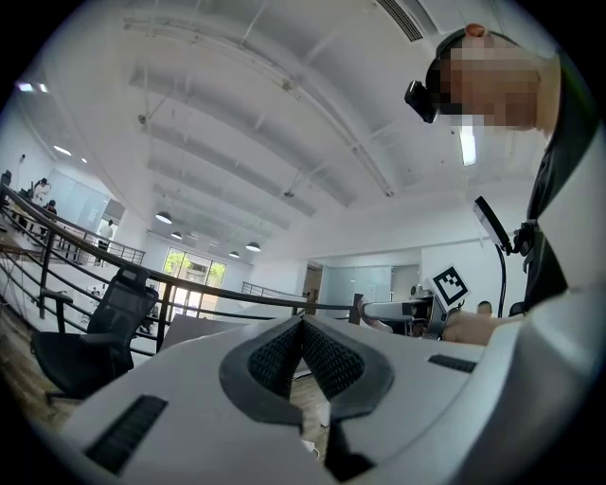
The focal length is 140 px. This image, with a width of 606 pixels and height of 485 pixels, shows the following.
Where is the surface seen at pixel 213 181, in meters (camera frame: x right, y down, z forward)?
(-2.880, -2.058, 3.999)

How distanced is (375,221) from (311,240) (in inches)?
82.44

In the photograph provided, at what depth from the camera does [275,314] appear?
3047 millimetres

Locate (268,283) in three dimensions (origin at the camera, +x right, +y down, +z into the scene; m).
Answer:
(-1.474, 1.695, 6.013)

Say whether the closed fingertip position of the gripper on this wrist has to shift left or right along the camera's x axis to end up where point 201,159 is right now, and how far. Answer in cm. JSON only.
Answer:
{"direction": "left", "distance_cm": 259.9}

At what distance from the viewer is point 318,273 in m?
6.119

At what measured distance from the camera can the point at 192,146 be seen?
2675mm

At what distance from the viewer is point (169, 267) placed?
213.58 inches

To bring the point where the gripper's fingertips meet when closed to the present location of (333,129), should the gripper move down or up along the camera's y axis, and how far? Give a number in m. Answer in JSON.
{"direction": "up", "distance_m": 1.849}

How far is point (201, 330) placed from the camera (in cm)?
82.8

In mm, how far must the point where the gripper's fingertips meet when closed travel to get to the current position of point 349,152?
2715

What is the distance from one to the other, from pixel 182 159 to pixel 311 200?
161.66 inches

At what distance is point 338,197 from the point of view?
3567 millimetres

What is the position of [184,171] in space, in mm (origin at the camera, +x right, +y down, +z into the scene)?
(-3836, -2369, 3581)

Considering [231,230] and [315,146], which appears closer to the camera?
[315,146]

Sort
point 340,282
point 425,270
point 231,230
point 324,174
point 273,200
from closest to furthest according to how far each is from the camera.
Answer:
1. point 425,270
2. point 324,174
3. point 273,200
4. point 340,282
5. point 231,230

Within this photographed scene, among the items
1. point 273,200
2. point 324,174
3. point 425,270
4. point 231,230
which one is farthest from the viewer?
point 231,230

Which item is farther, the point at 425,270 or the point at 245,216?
the point at 245,216

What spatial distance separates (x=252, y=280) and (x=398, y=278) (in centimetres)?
641.2

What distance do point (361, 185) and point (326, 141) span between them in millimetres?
1366

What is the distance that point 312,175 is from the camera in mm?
3071

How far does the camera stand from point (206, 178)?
386.5 cm

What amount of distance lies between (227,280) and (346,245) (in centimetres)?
603.2

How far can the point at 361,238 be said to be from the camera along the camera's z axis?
333.4cm

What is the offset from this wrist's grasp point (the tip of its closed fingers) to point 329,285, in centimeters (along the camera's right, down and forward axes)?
(113.6, 165.0, 566.6)

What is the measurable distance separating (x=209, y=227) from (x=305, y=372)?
768.5cm

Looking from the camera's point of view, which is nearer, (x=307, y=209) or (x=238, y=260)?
(x=307, y=209)
